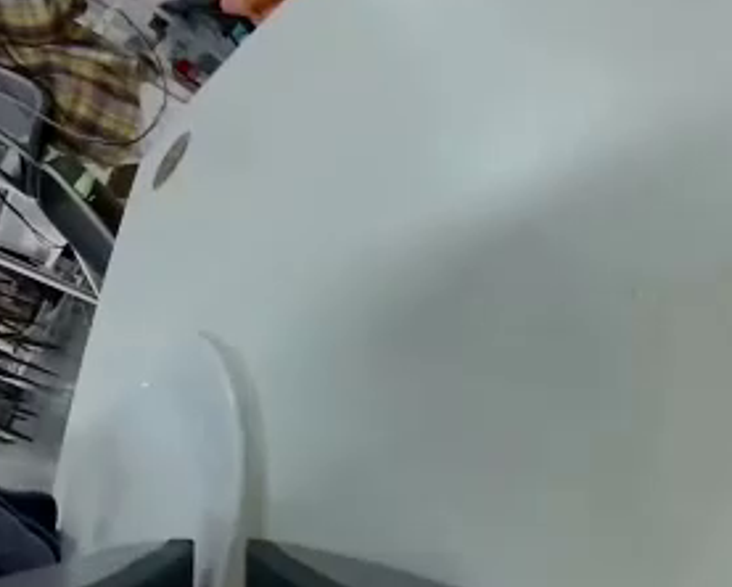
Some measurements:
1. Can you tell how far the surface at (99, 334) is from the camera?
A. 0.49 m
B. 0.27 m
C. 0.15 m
B
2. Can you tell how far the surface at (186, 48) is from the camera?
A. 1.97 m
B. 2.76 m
B
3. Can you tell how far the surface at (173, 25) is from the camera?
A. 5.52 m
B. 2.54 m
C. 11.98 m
B
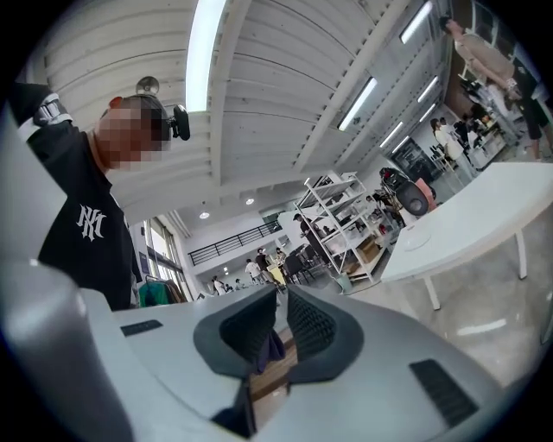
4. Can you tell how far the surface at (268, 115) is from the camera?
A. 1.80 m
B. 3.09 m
A
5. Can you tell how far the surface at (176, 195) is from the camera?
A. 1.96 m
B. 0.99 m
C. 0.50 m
A
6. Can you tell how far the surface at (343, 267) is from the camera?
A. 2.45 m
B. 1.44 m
A
